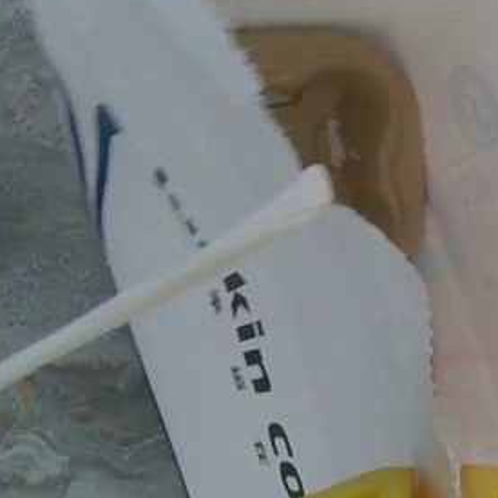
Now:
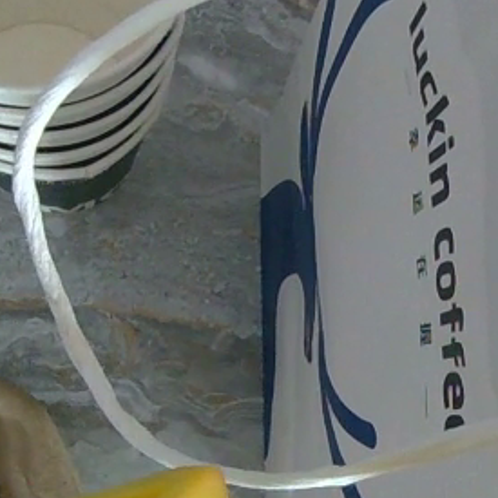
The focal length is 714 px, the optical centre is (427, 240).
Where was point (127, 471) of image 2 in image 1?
out of view
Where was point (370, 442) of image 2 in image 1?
out of view
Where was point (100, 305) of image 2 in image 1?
out of view
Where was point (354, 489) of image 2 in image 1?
out of view
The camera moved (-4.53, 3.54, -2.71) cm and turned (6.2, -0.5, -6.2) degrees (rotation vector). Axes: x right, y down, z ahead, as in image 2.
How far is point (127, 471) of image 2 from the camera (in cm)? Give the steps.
Same point in image 1: out of view, so can't triangulate
Depth ≈ 33.2 cm
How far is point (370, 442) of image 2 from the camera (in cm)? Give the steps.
Same point in image 1: out of view, so can't triangulate
Depth ≈ 20.5 cm
